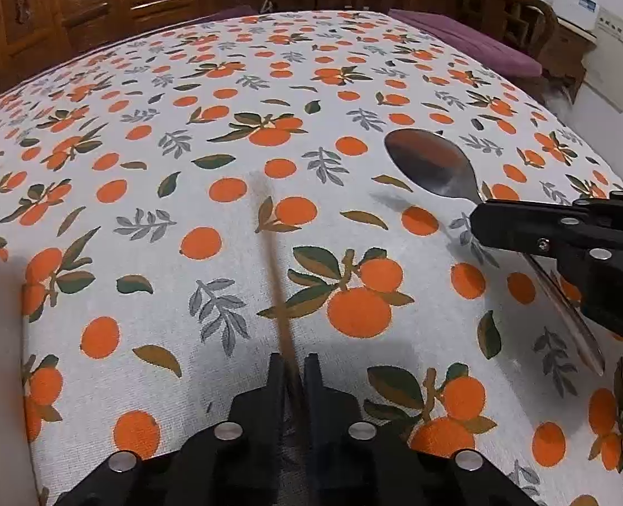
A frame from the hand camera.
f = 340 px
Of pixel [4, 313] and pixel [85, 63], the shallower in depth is pixel [4, 313].
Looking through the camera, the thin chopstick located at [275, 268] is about 6.2 inches away.
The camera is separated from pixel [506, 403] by 4.7 inches.
